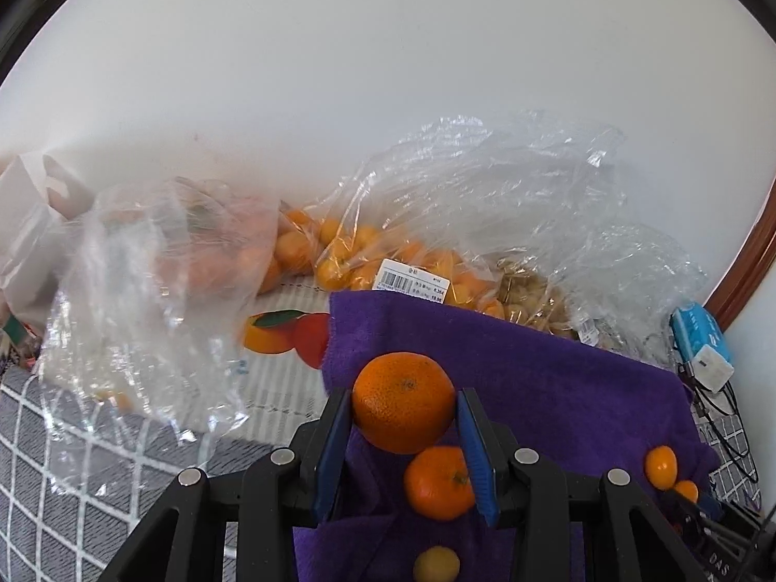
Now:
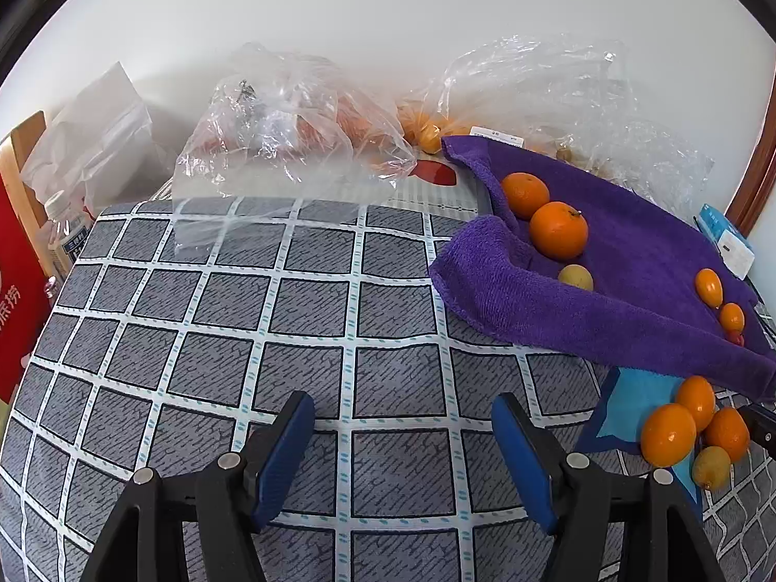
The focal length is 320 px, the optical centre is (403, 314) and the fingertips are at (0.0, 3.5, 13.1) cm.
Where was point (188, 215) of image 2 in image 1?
[59, 421]
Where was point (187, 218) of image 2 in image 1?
[59, 424]
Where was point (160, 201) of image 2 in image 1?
[40, 384]
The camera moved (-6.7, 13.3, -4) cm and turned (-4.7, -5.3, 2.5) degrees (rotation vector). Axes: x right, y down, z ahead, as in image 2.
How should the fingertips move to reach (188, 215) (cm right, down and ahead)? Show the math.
Same point in image 1: (59, 421)
Lens distortion: too large to triangulate
Depth by eye ≈ 16.6 cm
Right of the camera ≈ -14.0 cm
Down from the camera ≈ -6.4 cm
From the fingertips = (right, down, depth) - fingertips = (-14.0, -6.4, 16.6) - (0.0, 3.5, 13.1) = (-14.0, -9.9, 3.5) cm
Would the fingertips close on that exact spot? no
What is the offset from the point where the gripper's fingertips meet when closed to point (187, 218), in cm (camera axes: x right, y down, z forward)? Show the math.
Same point in image 1: (59, 424)
Lens distortion: too large to triangulate
Depth by eye ≈ 16.5 cm
Right of the camera ≈ -14.0 cm
Down from the camera ≈ -6.2 cm
From the fingertips = (right, down, depth) - fingertips = (-14.0, -6.2, 16.5) - (0.0, 3.5, 13.1) = (-14.0, -9.7, 3.4) cm
Would the fingertips close on that exact spot? no
